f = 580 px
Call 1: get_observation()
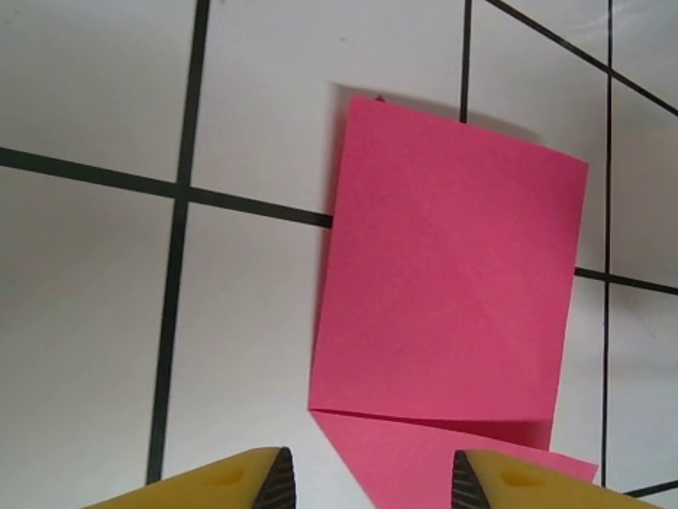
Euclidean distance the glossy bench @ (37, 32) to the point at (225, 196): 5.5 cm
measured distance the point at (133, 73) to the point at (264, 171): 4.0 cm
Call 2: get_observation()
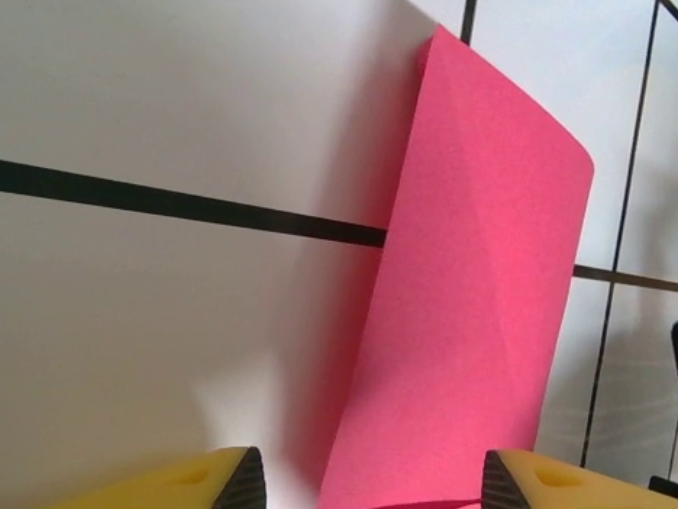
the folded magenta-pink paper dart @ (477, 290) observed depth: 13.9 cm
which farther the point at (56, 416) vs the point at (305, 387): The point at (305, 387)
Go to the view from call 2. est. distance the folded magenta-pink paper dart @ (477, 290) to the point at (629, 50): 10.9 cm
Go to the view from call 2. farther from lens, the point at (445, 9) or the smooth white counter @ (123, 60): The point at (445, 9)
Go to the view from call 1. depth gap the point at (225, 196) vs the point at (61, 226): 2.3 cm
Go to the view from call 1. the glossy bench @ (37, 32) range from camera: 13.0 cm
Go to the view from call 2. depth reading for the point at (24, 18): 7.5 cm
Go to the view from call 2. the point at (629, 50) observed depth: 18.5 cm
